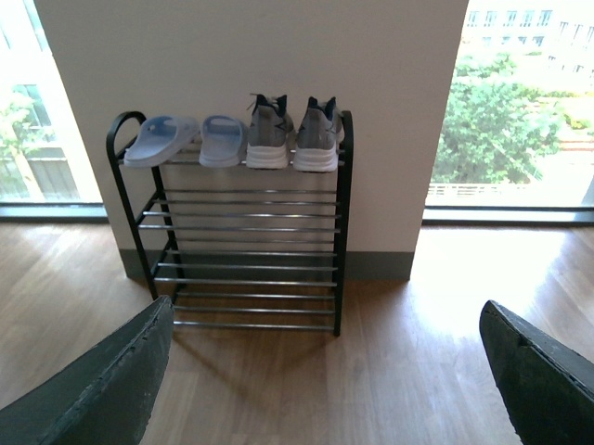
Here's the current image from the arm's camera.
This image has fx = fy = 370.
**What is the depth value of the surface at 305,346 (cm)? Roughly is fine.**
99 centimetres.

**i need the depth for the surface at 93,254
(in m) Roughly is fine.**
1.38 metres.

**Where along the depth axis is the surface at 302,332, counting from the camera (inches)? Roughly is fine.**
41 inches.

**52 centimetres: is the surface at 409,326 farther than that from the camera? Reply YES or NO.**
YES.

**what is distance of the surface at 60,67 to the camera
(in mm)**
811 millimetres.

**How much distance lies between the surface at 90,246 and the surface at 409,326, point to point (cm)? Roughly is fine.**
120 centimetres.

